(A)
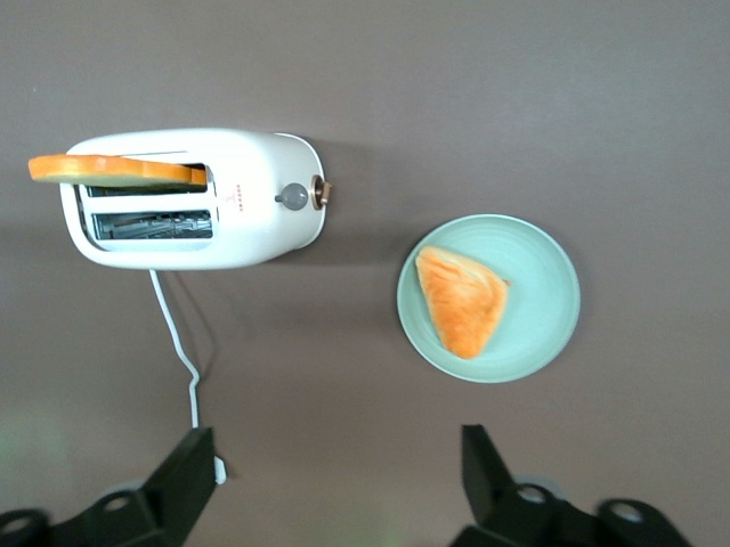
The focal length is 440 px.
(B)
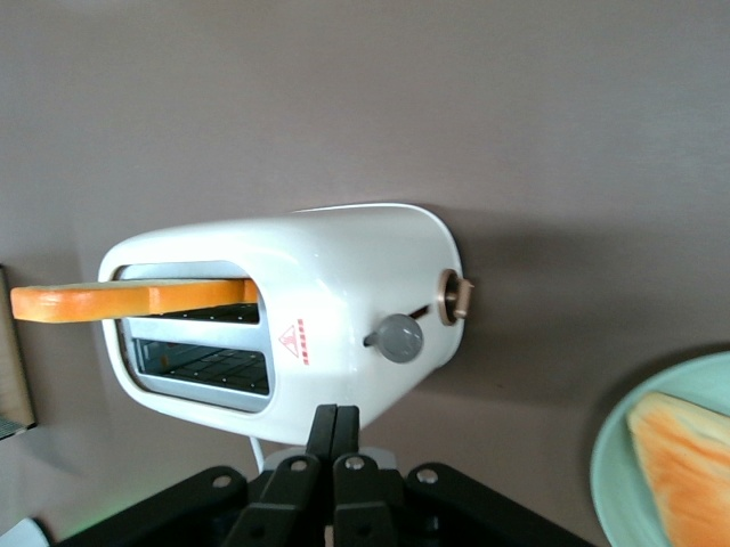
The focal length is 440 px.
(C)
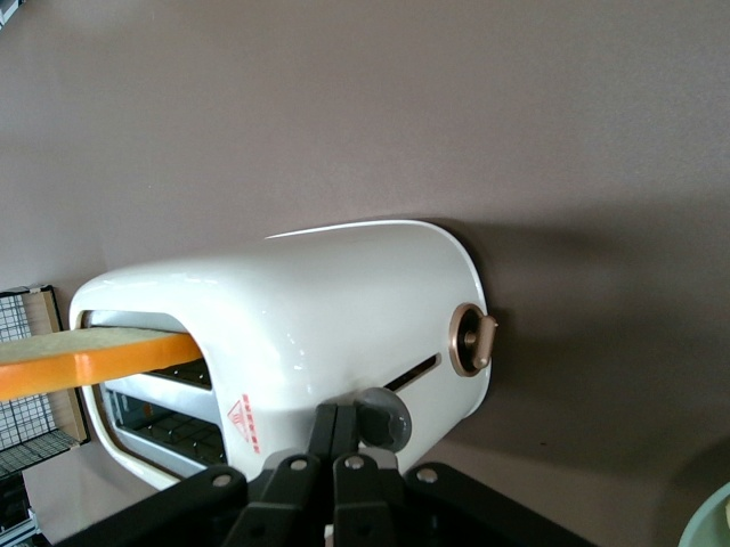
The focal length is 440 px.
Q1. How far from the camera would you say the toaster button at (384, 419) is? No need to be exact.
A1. 6 inches

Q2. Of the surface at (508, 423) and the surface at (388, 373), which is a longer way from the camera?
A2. The surface at (508, 423)

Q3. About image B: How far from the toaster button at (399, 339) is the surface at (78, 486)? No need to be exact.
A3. 32 inches

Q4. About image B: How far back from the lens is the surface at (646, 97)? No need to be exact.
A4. 10 inches

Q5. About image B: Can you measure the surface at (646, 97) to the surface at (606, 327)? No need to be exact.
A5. 6 inches

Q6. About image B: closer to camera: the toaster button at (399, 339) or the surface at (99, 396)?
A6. The toaster button at (399, 339)

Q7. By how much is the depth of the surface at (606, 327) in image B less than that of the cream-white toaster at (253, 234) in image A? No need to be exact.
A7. 4 inches

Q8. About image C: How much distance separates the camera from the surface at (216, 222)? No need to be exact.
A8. 17 inches

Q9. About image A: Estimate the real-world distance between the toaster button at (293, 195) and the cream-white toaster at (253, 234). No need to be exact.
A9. 2 inches

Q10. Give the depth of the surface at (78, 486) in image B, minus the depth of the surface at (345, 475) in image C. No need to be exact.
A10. 25 inches

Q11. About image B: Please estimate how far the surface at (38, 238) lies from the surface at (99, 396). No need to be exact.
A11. 10 inches

